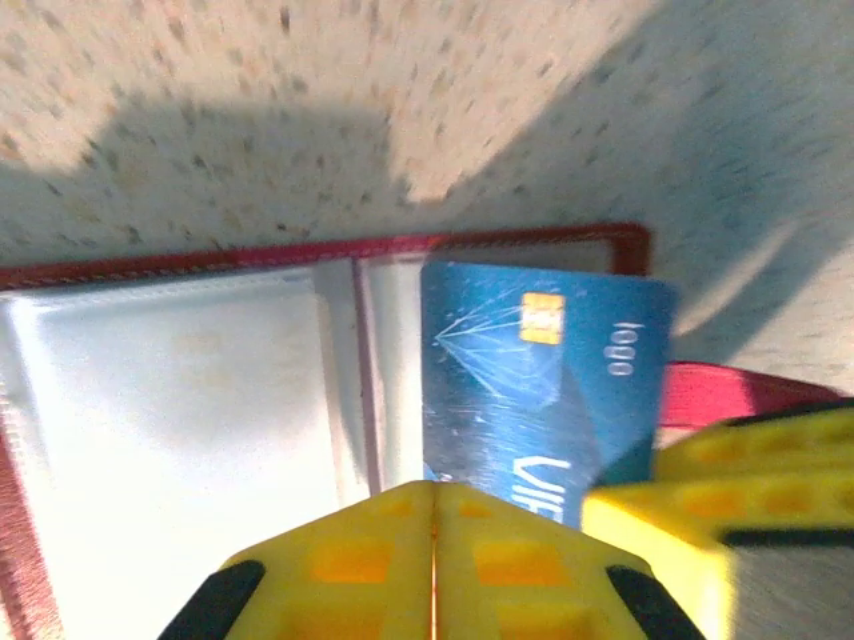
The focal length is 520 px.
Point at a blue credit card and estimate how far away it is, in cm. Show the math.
Position in the image: (543, 360)
Edges: (423, 386), (658, 406)
Size in the image = √((658 − 423)² + (406 − 386)²) = 236 px
Physical size ≈ 5.1 cm
Depth = focal length × physical size / size in the image = 520 × 5.1 / 236 = 11.2 cm
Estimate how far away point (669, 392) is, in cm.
15.0
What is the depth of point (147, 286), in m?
0.098
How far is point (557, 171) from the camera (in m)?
0.125
